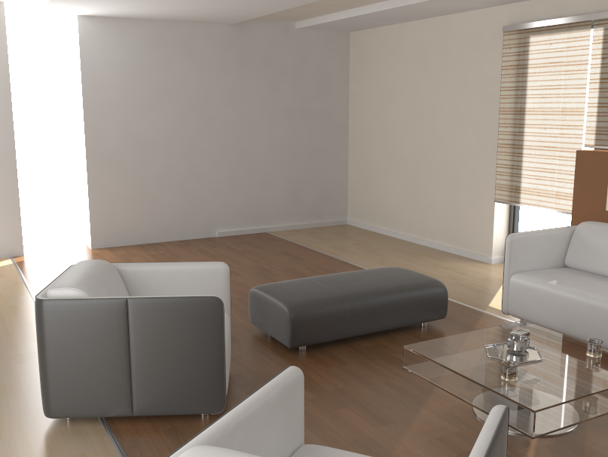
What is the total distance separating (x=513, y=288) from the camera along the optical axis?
4.80 m

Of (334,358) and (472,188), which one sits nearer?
(334,358)

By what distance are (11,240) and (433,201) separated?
4.58m

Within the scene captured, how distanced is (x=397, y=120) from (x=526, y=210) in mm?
2024

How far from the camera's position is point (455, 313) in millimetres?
5138

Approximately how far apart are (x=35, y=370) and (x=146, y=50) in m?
4.43

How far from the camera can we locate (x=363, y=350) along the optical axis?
4.36 m

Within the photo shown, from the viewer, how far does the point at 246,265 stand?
22.0ft

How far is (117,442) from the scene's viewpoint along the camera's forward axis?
315 cm

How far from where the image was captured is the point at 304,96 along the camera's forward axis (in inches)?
333

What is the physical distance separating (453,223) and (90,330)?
4.83 meters

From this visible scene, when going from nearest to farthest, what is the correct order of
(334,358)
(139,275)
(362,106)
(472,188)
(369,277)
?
(139,275) < (334,358) < (369,277) < (472,188) < (362,106)

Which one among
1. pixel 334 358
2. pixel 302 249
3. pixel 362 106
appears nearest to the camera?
pixel 334 358

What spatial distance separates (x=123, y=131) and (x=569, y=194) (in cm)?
468

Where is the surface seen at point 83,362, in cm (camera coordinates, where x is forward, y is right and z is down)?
(324, -107, 65)

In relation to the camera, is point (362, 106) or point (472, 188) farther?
point (362, 106)

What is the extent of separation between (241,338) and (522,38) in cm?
384

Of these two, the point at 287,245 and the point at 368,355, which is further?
the point at 287,245

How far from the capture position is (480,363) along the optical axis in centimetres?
334

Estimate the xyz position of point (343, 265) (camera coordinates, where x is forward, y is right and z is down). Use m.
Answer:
(6.72, 0.40, 0.37)

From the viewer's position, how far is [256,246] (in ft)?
24.9

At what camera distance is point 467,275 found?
629 centimetres

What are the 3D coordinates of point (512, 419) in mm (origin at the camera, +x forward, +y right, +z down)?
(2928, 916, 838)
